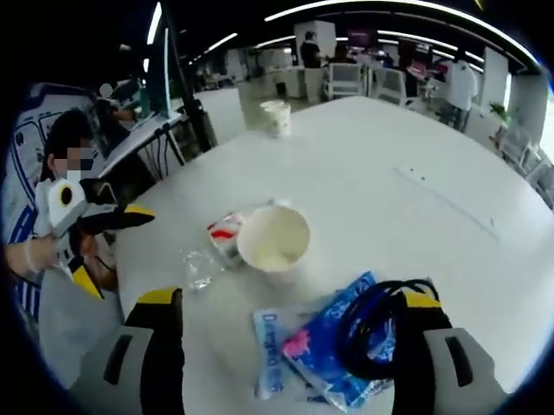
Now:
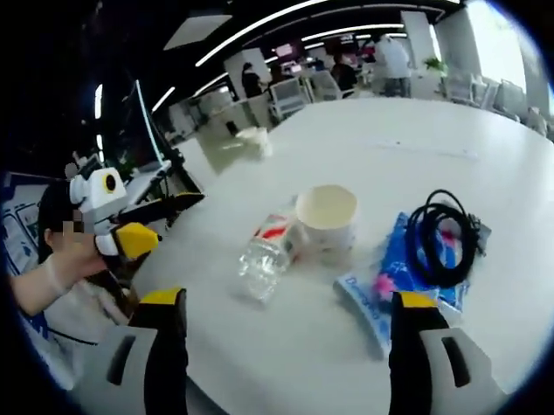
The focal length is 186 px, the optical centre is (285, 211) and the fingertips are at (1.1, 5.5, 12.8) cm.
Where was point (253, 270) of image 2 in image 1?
[195, 260]
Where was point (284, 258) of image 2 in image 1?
[225, 262]
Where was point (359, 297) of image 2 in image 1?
[264, 338]
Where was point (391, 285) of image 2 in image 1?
[303, 345]
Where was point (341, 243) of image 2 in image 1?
[280, 279]
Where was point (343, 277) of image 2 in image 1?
[264, 311]
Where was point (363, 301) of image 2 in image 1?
[265, 343]
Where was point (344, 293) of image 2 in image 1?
[254, 328]
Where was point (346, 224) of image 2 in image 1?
[285, 268]
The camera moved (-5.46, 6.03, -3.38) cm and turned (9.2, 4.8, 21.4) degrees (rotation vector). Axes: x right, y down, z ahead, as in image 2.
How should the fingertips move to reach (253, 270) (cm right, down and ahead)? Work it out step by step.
Same point in image 1: (195, 260)
Lens distortion: too large to triangulate
Depth by eye ≈ 21.1 cm
Right of the camera ≈ -3.8 cm
Down from the camera ≈ 7.0 cm
From the fingertips = (right, down, depth) - fingertips = (-3.8, 7.0, 21.1) - (1.1, 5.5, 12.8) = (-4.9, 1.5, 8.3) cm
If I closed now, would that point be between the fingertips? no
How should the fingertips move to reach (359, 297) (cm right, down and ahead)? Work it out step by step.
Same point in image 1: (264, 338)
Lens distortion: too large to triangulate
Depth by eye ≈ 16.1 cm
Right of the camera ≈ 7.4 cm
Down from the camera ≈ 8.6 cm
From the fingertips = (right, down, depth) - fingertips = (7.4, 8.6, 16.1) - (1.1, 5.5, 12.8) = (6.3, 3.1, 3.3) cm
If I closed now, would that point be between the fingertips? no
